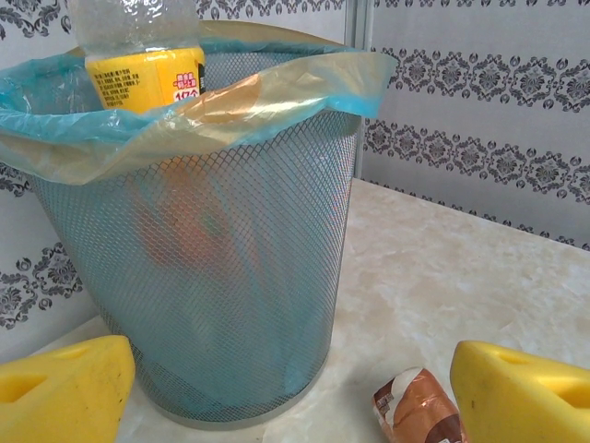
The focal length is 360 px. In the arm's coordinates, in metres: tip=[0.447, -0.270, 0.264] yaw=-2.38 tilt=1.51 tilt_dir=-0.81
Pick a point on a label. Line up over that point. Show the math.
Label: pixel (138, 83)
Going straight down, the gripper lands: below the picture
Error right in the picture ≈ -0.081 m
Error up in the picture ≈ 0.138 m
Picture right, in the arm's axes = (cos(yaw), sin(yaw)) = (cos(-2.38), sin(-2.38)) = (-0.724, -0.690)
Picture up, in the arm's axes = (-sin(yaw), cos(yaw)) = (0.690, -0.724)
Move = error right × picture right + error up × picture up = -0.081 × (-0.724, -0.690) + 0.138 × (0.690, -0.724) = (0.154, -0.044) m
New position = tip + move = (0.447, -0.270) + (0.154, -0.044) = (0.601, -0.314) m
Distance to move = √(0.154² + (-0.044)²) = 0.160 m
Already lined up (within 0.02 m)? 0.160 ≥ 0.02, so no
